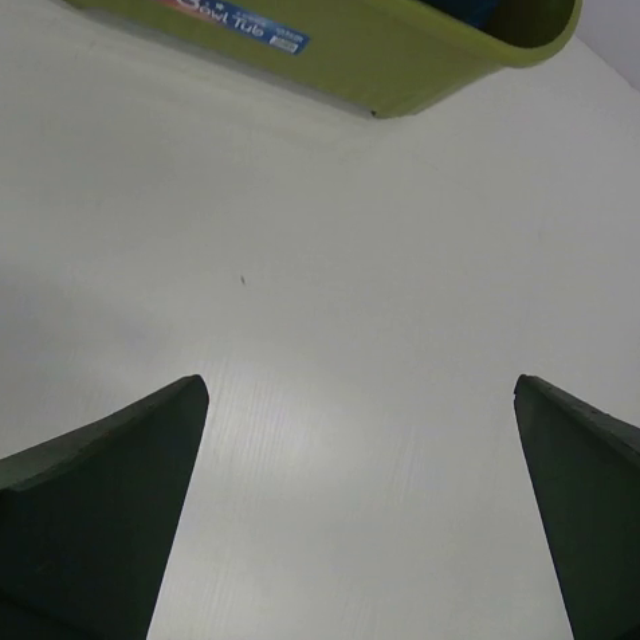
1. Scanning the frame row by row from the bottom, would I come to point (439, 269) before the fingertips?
No.
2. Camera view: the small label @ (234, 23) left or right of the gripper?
Confirmed: left.
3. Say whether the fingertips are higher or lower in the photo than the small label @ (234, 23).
In the photo, the fingertips appear lower than the small label @ (234, 23).
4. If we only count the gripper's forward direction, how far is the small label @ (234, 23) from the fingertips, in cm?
About 28.8 cm, forward only.
